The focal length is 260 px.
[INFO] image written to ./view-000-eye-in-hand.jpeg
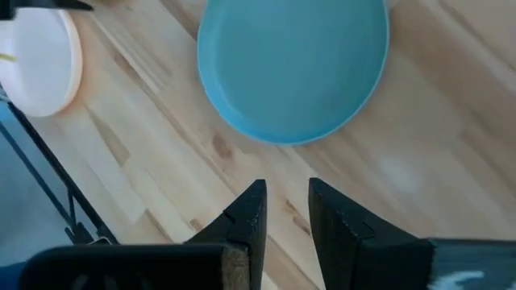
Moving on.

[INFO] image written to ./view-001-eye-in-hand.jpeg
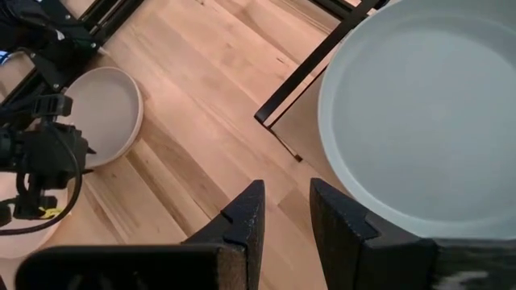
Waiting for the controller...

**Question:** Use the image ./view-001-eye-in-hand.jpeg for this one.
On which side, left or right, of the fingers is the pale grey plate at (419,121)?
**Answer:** right

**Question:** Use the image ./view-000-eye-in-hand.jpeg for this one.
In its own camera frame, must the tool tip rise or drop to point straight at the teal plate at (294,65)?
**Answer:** up

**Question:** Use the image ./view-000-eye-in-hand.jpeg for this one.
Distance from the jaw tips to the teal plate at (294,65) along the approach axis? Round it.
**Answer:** 18 cm

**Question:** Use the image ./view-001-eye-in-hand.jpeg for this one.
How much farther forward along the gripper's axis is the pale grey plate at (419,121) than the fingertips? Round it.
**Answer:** 11 cm

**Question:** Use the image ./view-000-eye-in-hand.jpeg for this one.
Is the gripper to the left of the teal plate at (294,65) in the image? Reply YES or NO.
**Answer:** YES

